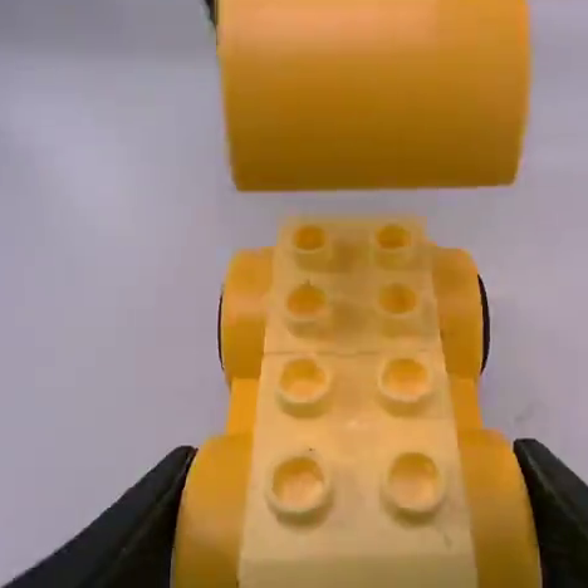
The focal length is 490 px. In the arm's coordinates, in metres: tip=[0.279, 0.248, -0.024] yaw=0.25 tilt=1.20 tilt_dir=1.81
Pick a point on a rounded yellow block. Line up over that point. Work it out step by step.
Rounded yellow block: pixel (370, 86)
Where the gripper would land: (361, 472)
Error right in the image ≈ -0.001 m
Error up in the image ≈ 0.016 m
Image right, in the arm's axes = (cos(yaw), sin(yaw)) = (cos(0.25), sin(0.25)) = (0.969, 0.247)
Image up, in the arm's axes = (-sin(yaw), cos(yaw)) = (-0.247, 0.969)
Move = error right × image right + error up × image up = -0.001 × (0.969, 0.247) + 0.016 × (-0.247, 0.969) = (-0.005, 0.015) m
Target = tip + move = (0.279, 0.248) + (-0.005, 0.015) = (0.274, 0.263) m
Distance to move = √((-0.005)² + 0.015²) = 0.016 m
Lined up before the move (within 0.02 m)? 0.016 < 0.02, so yes
